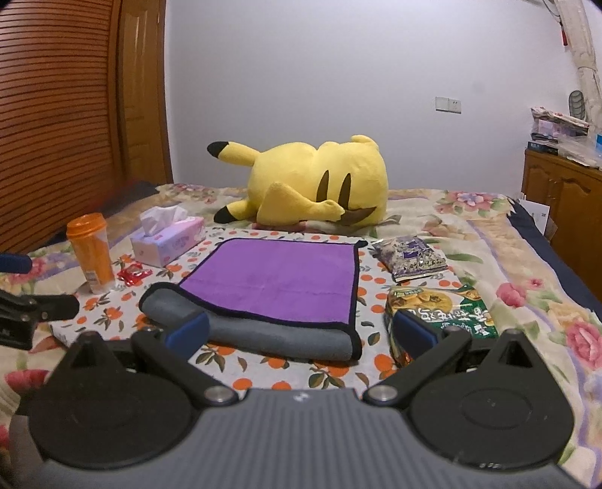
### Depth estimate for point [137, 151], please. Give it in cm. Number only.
154.9

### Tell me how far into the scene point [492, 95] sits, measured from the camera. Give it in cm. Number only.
124.3

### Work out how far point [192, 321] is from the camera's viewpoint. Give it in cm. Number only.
11.1

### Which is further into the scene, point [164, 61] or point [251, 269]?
point [164, 61]

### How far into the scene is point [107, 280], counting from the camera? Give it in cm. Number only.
41.0

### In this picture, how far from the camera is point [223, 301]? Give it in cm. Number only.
39.8

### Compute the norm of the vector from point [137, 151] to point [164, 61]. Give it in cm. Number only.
78.0

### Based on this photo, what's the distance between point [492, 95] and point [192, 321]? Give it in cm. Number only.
193.9

